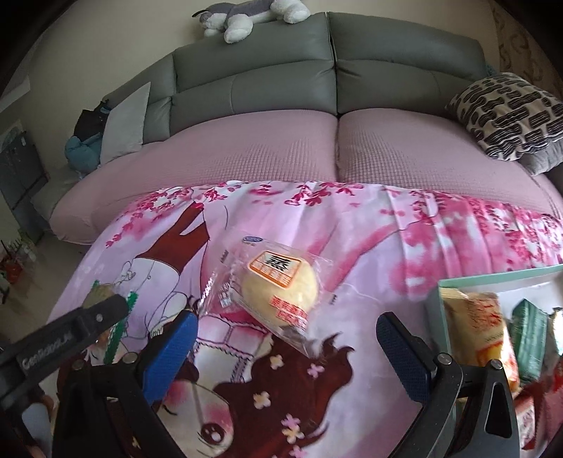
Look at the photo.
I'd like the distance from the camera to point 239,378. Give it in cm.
That's 13.6 centimeters.
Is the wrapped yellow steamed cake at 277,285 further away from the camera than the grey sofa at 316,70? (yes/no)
No.
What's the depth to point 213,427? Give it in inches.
Depth: 4.3 inches.
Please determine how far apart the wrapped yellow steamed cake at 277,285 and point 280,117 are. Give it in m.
Roughly 0.639 meters in a straight line.
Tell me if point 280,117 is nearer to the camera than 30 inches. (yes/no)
Yes.
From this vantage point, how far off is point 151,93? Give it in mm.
About 762 millimeters from the camera.
